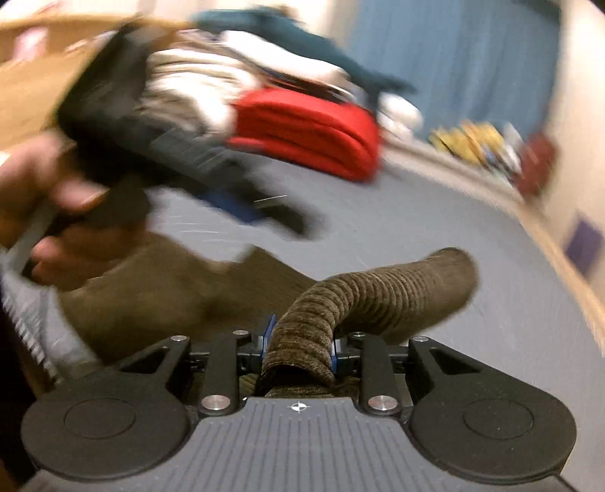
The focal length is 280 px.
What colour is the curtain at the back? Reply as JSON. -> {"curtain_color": "blue"}
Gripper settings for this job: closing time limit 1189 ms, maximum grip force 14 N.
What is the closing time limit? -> 1189 ms
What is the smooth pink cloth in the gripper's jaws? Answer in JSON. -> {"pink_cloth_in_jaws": false, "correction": "The cloth in the jaws is brown and ribbed, not smooth and pink."}
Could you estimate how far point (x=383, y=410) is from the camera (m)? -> Around 0.055 m
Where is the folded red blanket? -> The folded red blanket is on the grey bed, next to a stack of pale folded fabric.
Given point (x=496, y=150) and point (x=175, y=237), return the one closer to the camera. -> Point (x=175, y=237)
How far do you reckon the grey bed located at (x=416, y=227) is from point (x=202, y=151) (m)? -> Around 0.736 m
